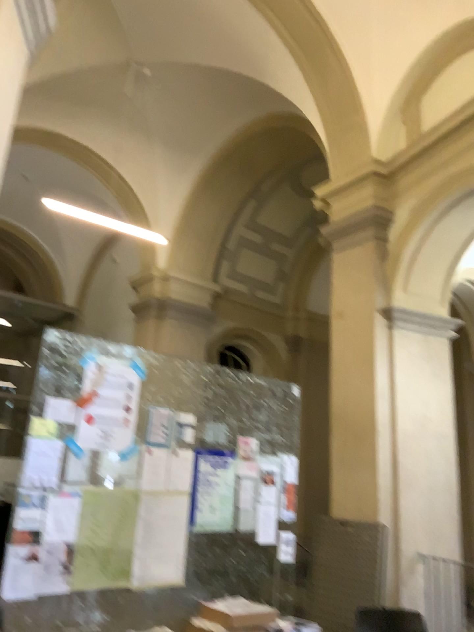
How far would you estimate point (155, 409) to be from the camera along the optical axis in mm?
3967

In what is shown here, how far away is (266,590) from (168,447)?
1.39m

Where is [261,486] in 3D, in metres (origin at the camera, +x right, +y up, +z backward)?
(0.20, -1.46, -4.50)

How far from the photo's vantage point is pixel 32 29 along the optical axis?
3471 millimetres

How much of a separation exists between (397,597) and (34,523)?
2.30 m

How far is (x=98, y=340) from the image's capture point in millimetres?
3842

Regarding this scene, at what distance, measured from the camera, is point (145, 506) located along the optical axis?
375 centimetres

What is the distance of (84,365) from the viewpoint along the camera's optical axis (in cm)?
363

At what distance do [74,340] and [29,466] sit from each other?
2.85 ft

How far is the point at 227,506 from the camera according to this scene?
4246 millimetres

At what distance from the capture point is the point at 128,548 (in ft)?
11.8

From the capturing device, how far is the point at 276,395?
15.8 feet

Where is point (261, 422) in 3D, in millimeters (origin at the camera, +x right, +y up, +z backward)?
(208, -947, -4641)

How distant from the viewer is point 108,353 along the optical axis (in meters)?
3.82

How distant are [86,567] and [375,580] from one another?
1865 mm

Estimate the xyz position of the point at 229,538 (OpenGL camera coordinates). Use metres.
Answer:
(-0.07, -1.77, -4.19)
